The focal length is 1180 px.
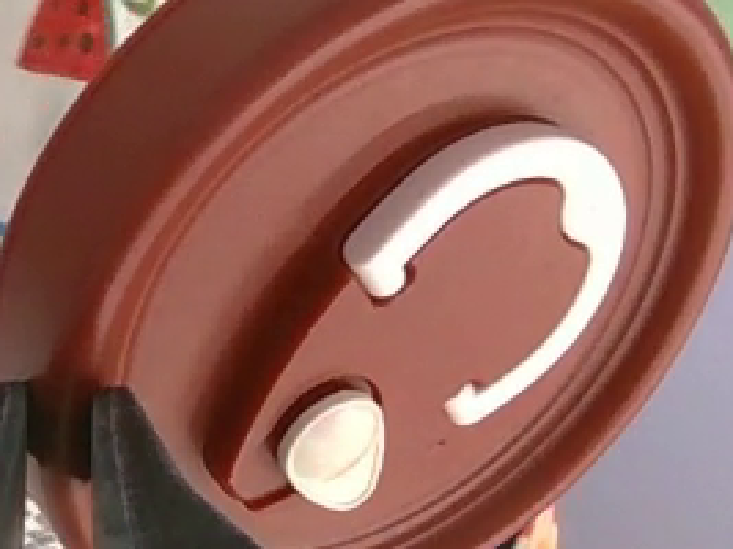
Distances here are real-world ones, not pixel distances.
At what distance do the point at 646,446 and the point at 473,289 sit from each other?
768 mm

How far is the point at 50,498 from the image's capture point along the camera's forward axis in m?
0.125

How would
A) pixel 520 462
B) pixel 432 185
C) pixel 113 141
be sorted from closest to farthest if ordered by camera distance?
pixel 113 141
pixel 432 185
pixel 520 462

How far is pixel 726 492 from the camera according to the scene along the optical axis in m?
0.890

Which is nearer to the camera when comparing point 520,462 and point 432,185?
point 432,185

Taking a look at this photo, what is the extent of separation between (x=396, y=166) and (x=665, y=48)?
0.131 feet

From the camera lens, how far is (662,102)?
17.7 centimetres

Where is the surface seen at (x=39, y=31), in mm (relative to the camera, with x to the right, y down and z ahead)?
(-66, -50, 233)

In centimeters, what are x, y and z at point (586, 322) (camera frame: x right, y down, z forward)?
(3.2, 0.7, 19.3)

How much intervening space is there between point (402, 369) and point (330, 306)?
21 mm

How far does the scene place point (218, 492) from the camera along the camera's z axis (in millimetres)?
163

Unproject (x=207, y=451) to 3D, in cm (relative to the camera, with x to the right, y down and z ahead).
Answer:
(-2.2, 2.4, 16.1)

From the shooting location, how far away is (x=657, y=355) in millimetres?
205

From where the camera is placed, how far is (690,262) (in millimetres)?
198

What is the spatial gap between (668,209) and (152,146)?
92mm

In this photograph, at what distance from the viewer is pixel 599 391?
208 mm

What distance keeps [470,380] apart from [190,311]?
0.174 ft

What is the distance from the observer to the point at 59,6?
237mm

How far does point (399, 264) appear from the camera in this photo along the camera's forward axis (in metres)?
0.156

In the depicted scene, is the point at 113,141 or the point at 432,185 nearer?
the point at 113,141

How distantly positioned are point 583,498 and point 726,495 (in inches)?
3.60

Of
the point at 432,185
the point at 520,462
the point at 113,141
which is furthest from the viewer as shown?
the point at 520,462
